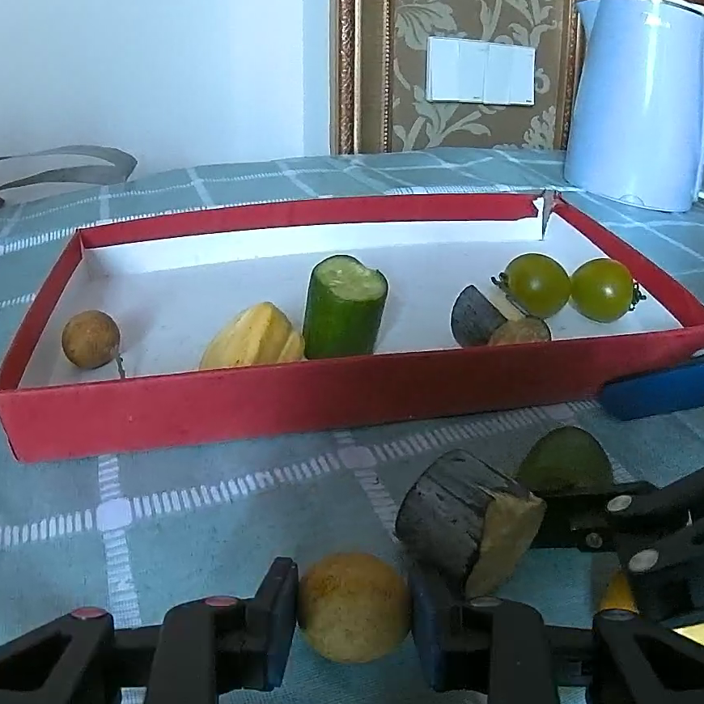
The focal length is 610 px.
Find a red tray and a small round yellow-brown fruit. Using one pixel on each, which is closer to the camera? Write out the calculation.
Red tray: at (171, 277), depth ~ 34.1 cm
Small round yellow-brown fruit: at (356, 606), depth ~ 13.3 cm
Depths: 13.3 < 34.1
Closer to the camera: small round yellow-brown fruit
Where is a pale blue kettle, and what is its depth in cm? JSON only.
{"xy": [643, 146], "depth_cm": 51.1}
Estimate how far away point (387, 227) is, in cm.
37.5
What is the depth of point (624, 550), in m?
0.139
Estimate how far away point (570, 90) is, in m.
0.760
